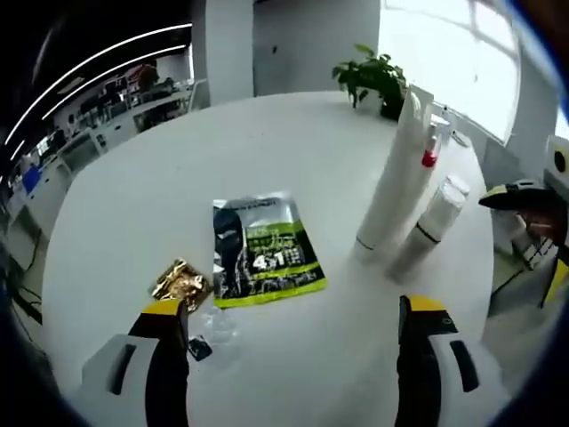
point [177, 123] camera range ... 63.8 centimeters.
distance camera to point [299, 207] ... 27.1 centimeters.
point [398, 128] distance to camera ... 10.0 centimeters.
